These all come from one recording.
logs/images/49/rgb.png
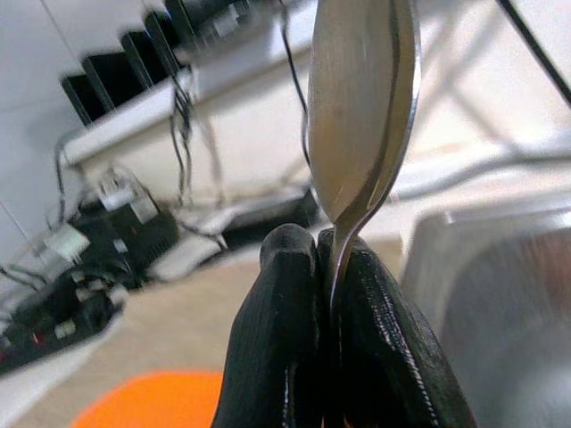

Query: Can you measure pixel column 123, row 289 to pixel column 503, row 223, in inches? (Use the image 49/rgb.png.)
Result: 18.9
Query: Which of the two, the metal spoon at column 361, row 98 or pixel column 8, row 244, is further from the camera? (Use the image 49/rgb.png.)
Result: pixel column 8, row 244
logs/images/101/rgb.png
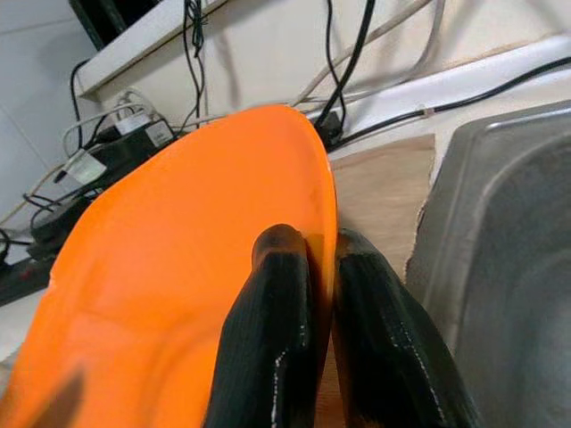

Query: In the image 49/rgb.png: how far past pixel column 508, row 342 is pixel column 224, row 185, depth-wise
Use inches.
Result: 10.6
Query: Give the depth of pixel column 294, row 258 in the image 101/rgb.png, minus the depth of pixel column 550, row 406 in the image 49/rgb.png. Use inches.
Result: -8.8
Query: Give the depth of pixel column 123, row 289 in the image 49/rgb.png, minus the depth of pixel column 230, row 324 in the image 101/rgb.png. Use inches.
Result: 17.4
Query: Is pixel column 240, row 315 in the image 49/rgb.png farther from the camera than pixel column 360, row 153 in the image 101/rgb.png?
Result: no
